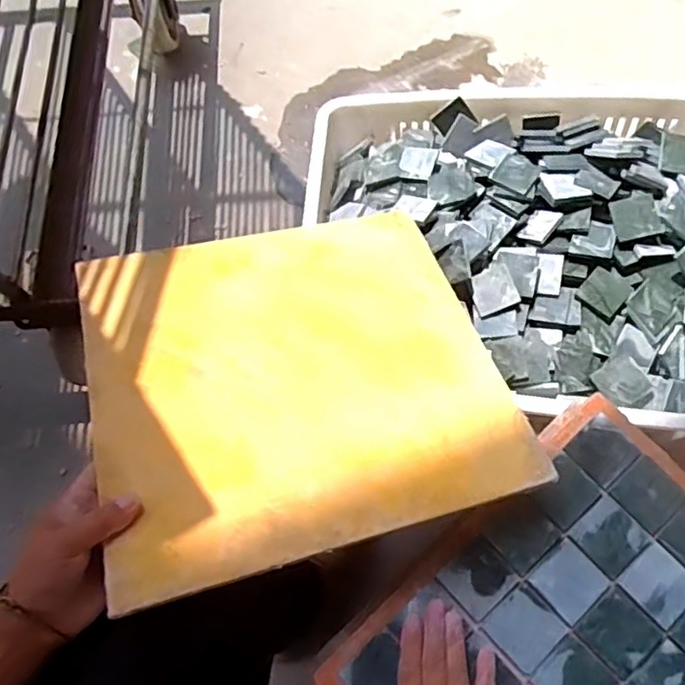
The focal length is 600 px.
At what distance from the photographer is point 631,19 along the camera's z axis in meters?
1.129

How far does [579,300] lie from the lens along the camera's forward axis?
0.695m

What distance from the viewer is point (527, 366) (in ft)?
2.202

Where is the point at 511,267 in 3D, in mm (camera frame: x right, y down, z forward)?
(197, -86, 697)

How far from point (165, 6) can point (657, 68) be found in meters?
0.871

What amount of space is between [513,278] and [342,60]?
0.652 m

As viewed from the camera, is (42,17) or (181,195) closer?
(42,17)

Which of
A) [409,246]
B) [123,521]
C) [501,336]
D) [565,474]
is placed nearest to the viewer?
[123,521]

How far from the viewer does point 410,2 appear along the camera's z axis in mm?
1163

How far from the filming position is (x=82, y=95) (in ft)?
2.754

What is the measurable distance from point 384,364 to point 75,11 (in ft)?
2.209

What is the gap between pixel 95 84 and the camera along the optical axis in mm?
863

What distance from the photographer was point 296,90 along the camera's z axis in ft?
3.614

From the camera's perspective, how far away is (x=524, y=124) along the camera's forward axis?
2.638 ft

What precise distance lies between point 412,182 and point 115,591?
60.3cm

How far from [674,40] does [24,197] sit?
3.700ft

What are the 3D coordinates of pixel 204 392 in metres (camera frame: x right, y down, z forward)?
(-0.110, 0.040, 0.490)

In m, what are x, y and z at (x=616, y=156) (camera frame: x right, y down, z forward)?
(0.325, -0.220, 0.710)

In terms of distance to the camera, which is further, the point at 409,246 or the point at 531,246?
the point at 531,246

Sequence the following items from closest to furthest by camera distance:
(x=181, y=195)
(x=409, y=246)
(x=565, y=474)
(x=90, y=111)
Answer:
1. (x=565, y=474)
2. (x=409, y=246)
3. (x=90, y=111)
4. (x=181, y=195)

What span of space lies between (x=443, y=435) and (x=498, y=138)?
19.63 inches

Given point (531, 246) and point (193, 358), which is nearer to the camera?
point (193, 358)

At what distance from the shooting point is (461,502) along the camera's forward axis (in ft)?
1.466
